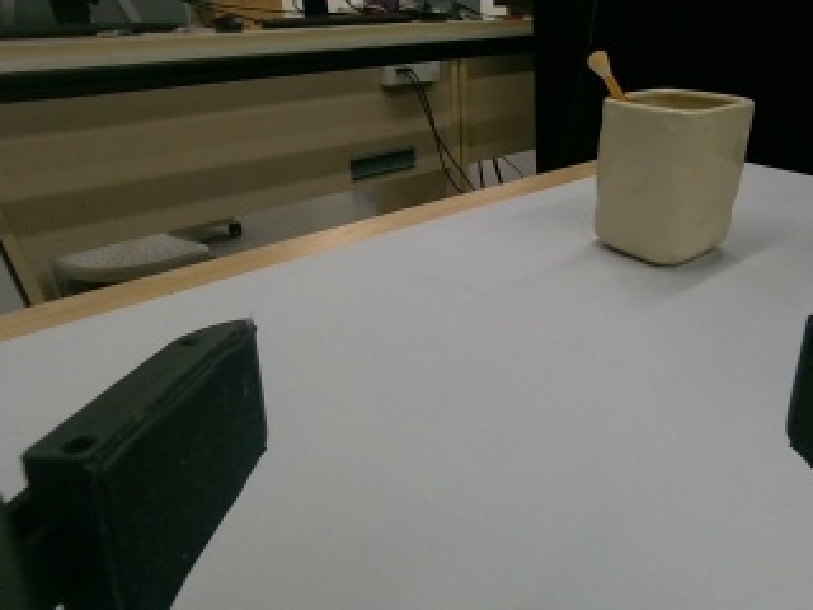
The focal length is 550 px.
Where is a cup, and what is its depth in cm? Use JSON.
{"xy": [674, 133], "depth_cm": 34.3}
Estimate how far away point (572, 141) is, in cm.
138.0
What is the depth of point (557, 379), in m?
0.28
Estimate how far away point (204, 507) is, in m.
0.07
